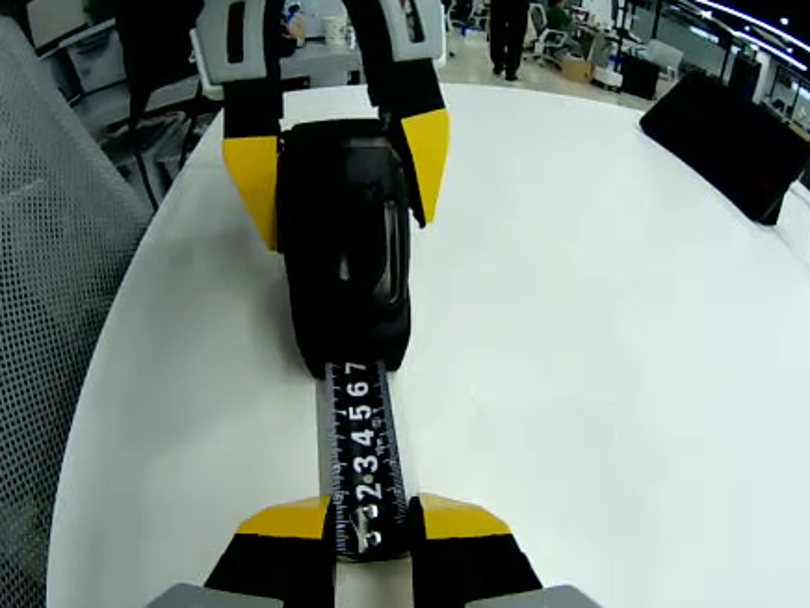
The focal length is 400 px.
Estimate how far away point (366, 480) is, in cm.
12.0
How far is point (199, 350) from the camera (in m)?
0.17
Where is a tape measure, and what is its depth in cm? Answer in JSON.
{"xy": [366, 462], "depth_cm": 12.4}
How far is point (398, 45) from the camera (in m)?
0.12
